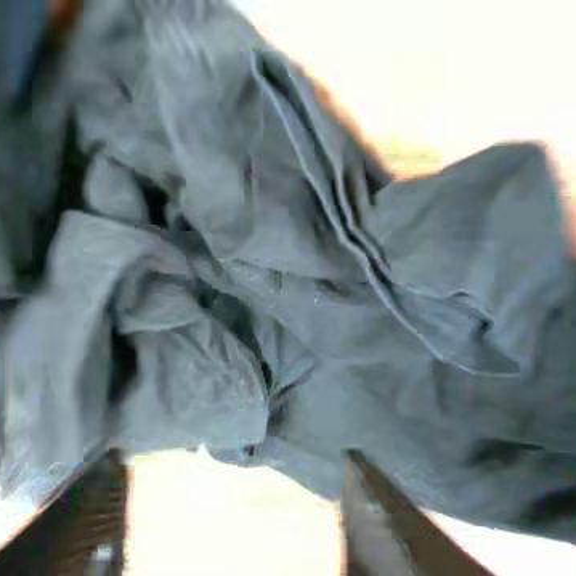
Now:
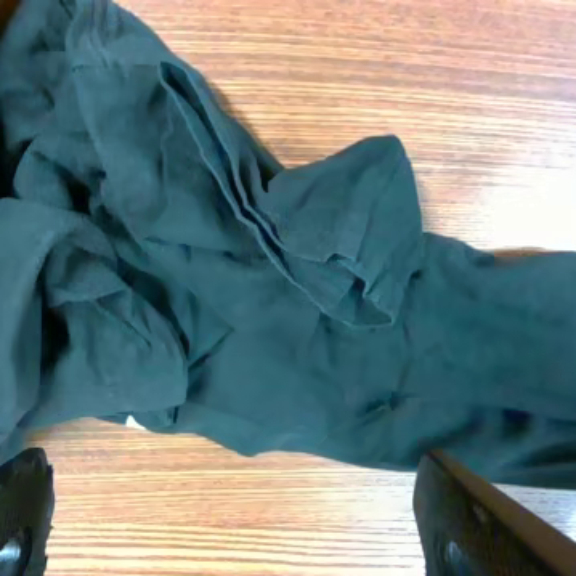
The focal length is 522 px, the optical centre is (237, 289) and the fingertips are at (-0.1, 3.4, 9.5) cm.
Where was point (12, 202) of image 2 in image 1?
[79, 217]
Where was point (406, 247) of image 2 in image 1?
[546, 282]
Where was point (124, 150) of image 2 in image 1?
[207, 154]
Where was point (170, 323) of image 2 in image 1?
[252, 352]
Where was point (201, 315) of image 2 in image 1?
[287, 342]
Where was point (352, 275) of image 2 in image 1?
[477, 314]
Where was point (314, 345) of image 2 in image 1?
[421, 388]
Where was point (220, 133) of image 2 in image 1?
[322, 137]
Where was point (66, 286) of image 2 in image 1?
[137, 313]
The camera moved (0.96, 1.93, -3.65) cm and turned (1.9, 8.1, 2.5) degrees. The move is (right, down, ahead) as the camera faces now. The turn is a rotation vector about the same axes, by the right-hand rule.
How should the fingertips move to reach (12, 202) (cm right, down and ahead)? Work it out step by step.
In image 1: (79, 217)
Lens distortion: small
Corrected for the turn = (79, 217) rotated by (-1.9, -8.1, -2.5) degrees = (-8, 240)
Parallax in y = 240 - 202 = 38 px
Pixels from centre = 240 - 289 = -49 px
Depth = (focal length * move down - pixels from centre * move ahead) / parallax = (522 * 1.93 - (-49) * (-3.65)) / 38 = (1007.46 - 178.85) / 38 = 828.61 / 38 = 21.8 cm
Right of the camera = (x - centre x) * depth / focal length = (12 - 237) * 21.8 / 522 = -9.4 cm
Down from the camera = (y - centre y) * depth / focal length = (202 - 289) * 21.8 / 522 = -3.6 cm
Offset = (right, down, depth) - fingertips = (-9.4, -3.6, 21.8) - (-0.1, 3.4, 9.5) = (-9.3, -7.0, 12.3) cm
Would closing now pinch that exact spot? no
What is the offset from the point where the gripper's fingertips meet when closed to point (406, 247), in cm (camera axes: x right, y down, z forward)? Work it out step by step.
In image 1: (546, 282)
Lens distortion: small
Corrected for the turn = (546, 282) rotated by (-1.9, -8.1, -2.5) degrees = (453, 288)
Parallax in x = 453 - 406 = 47 px
Pixels from centre = 453 - 237 = 216 px
Depth = (focal length * move right - pixels from centre * move ahead) / parallax = (522 * 0.96 - 216 * (-3.65)) / 47 = (501.12 - (-788.4)) / 47 = 1289.52 / 47 = 27.4 cm
Right of the camera = (x - centre x) * depth / focal length = (406 - 237) * 27.4 / 522 = 8.9 cm
Down from the camera = (y - centre y) * depth / focal length = (247 - 289) * 27.4 / 522 = -2.2 cm
Offset = (right, down, depth) - fingertips = (8.9, -2.2, 27.4) - (-0.1, 3.4, 9.5) = (9.0, -5.6, 17.9) cm
Would closing now pinch that exact spot? no
